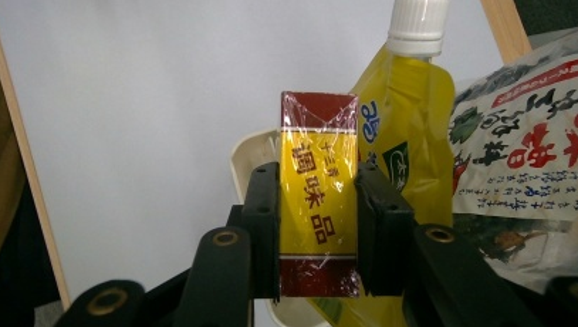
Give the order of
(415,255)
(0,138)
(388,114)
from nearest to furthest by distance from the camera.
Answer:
(415,255), (388,114), (0,138)

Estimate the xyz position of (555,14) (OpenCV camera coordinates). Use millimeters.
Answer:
(1143, -636, 1329)

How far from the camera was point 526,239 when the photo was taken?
0.502 ft

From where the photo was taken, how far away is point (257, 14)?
320 mm

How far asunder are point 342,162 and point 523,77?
18.4 cm

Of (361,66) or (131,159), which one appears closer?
(131,159)

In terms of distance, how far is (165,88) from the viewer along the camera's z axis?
0.955 ft

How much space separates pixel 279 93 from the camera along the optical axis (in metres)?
0.313

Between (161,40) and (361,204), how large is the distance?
11.17 inches

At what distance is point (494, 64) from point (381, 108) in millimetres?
311

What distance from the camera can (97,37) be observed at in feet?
0.933

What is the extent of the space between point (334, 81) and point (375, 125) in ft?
0.577

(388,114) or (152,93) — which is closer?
(388,114)

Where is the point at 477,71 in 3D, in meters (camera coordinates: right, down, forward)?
(0.224, -0.109, 0.366)

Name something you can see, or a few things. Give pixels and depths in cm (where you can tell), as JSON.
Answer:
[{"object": "small yellow box", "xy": [320, 213], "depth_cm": 9.5}, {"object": "clear printed snack bag", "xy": [524, 158]}]

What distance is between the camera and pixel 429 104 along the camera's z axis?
111 mm

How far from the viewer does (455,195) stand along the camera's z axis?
205 mm

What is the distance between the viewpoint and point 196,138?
0.955 ft
